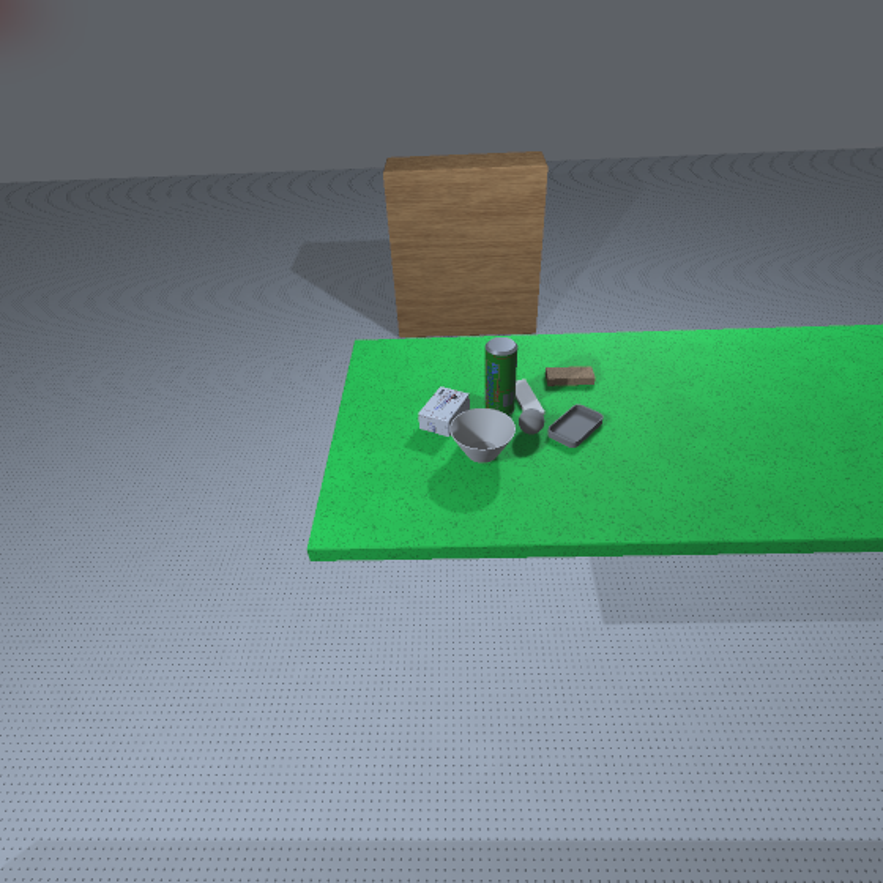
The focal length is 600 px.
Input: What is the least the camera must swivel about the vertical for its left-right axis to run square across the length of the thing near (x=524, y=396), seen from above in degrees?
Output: 11°
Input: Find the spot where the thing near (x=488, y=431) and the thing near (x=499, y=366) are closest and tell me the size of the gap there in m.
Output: 0.041 m
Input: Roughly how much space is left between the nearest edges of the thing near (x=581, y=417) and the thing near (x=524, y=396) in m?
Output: 0.033 m
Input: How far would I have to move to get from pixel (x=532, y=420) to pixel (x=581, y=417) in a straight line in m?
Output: 0.109 m
